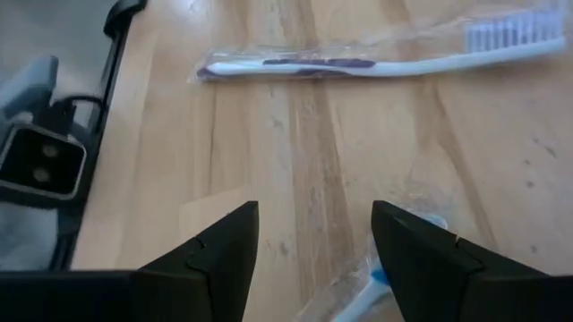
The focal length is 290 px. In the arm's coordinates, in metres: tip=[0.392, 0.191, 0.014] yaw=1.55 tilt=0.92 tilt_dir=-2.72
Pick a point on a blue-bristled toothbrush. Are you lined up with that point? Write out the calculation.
Blue-bristled toothbrush: at (377, 289)
Where the gripper would land if lowered vertically: (326, 217)
Gap right in the image ≈ 0.017 m
Gap up in the image ≈ -0.027 m
Image right, in the arm's axes = (cos(yaw), sin(yaw)) = (cos(1.55), sin(1.55)) = (0.021, 1.000)
Image up, in the arm's axes = (-sin(yaw), cos(yaw)) = (-1.000, 0.021)
Move = gap right × image right + gap up × image up = 0.017 × (0.021, 1.000) + (-0.027) × (-1.000, 0.021) = (0.027, 0.016) m
Goal = tip + move = (0.392, 0.191) + (0.027, 0.016) = (0.419, 0.207) m
Length of the move = √(0.027² + 0.016²) = 0.031 m
Lined up (within 0.02 m)? 0.031 ≥ 0.02, so no
